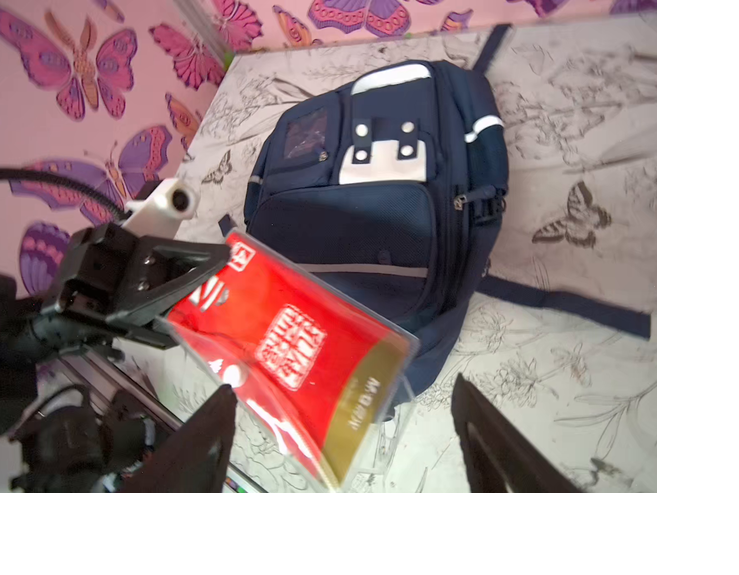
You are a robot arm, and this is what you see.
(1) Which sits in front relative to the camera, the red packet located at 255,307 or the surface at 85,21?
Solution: That would be the red packet located at 255,307.
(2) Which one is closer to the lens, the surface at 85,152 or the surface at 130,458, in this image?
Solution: It's the surface at 130,458.
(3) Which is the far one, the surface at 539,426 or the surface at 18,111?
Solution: the surface at 18,111
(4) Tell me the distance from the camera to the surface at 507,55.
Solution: It's 412 mm away.
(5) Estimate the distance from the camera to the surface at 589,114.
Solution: Around 338 mm.
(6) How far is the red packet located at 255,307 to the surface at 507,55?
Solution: 504 mm or so.
